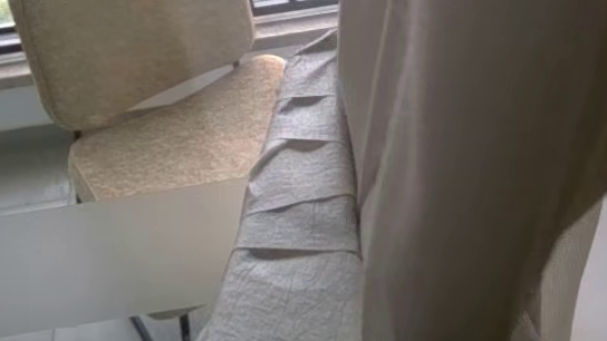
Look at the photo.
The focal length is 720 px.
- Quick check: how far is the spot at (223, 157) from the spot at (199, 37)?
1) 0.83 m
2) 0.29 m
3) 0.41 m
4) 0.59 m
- 2
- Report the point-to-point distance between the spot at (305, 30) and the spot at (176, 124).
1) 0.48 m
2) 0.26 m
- 1
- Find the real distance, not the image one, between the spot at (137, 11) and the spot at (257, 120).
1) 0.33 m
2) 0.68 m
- 1
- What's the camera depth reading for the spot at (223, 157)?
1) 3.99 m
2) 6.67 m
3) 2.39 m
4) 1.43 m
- 4
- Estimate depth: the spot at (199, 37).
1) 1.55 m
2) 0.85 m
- 1
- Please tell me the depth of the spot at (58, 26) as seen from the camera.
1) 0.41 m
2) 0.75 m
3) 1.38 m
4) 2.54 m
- 3
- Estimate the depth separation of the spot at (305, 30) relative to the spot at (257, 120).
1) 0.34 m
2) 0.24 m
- 1
